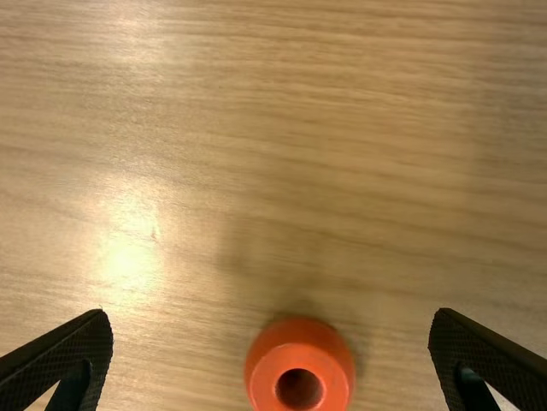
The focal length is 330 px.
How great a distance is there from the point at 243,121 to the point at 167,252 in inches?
2.47

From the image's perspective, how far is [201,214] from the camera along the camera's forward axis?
0.137 meters

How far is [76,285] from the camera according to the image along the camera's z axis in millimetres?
146

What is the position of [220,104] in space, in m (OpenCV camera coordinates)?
(-0.019, -0.040, 0.131)

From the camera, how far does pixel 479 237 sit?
0.129 metres

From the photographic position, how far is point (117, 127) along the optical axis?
0.136 metres

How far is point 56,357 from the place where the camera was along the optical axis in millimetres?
73

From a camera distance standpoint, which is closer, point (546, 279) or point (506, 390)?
point (506, 390)

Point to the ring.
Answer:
(332, 363)

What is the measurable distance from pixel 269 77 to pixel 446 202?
0.276ft

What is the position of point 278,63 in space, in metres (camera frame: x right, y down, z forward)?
(0.004, -0.055, 0.127)

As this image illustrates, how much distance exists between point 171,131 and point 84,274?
74mm

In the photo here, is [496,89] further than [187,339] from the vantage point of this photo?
No

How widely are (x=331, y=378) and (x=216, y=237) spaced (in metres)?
0.069

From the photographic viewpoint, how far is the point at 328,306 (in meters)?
0.138

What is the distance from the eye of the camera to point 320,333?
0.126 metres

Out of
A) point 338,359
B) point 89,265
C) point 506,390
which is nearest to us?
point 506,390

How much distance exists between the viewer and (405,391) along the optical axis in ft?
0.458
